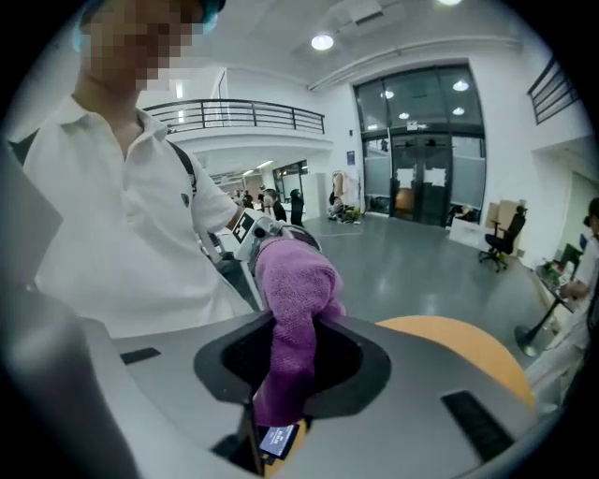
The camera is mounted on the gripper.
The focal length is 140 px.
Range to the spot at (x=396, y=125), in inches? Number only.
108.7

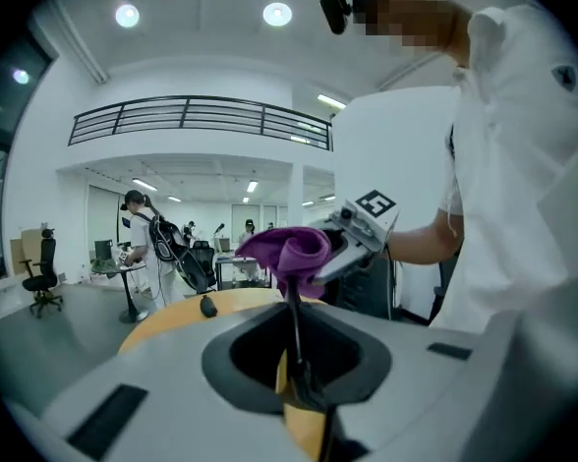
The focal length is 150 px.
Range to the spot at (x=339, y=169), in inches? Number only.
110.5

